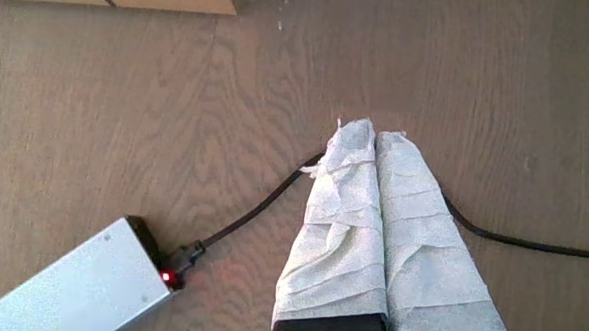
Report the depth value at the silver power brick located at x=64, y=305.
59.6 centimetres
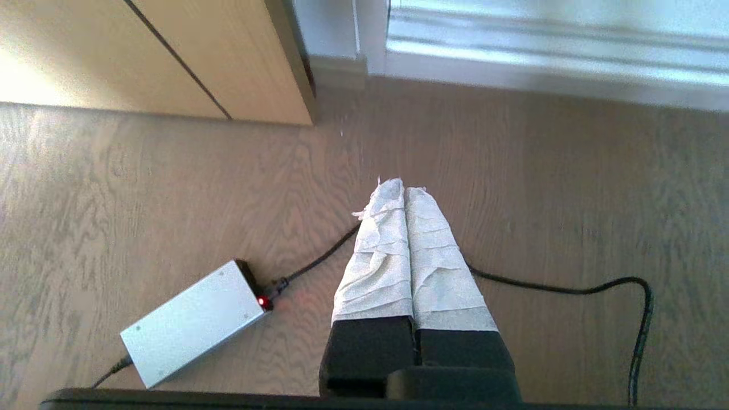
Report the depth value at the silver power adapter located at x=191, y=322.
59.5 centimetres
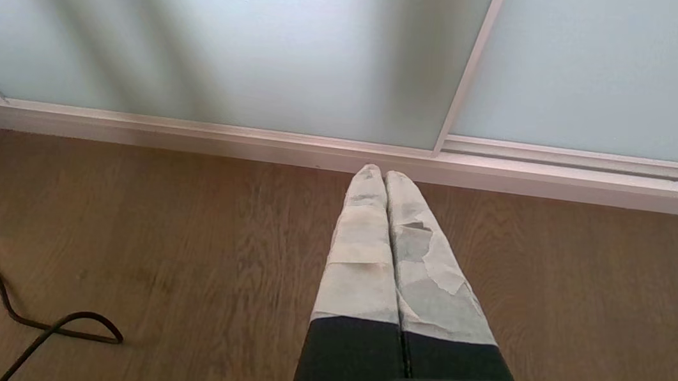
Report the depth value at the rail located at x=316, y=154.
80.7 centimetres
